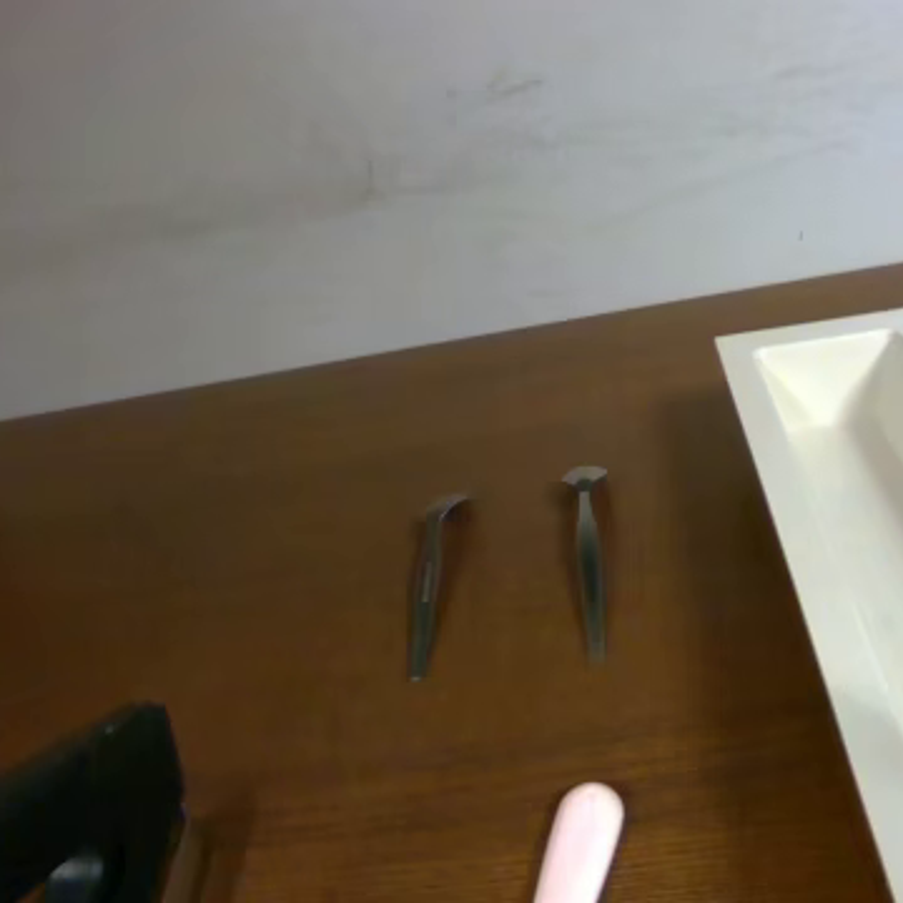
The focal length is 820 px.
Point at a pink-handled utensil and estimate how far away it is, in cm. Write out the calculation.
Location: (585, 829)
Edges: (549, 837), (611, 856)
Apparent size = √((611 − 549)² + (856 − 837)²) = 65 px
Actual size ≈ 2.0 cm
Distance = focal length × actual size ÷ apparent size = 820 × 2.0 ÷ 65 = 25.2 cm
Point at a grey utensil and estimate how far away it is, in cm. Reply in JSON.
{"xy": [580, 477], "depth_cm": 43.2}
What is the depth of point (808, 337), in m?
0.421
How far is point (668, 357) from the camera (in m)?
0.536
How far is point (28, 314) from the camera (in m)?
0.617
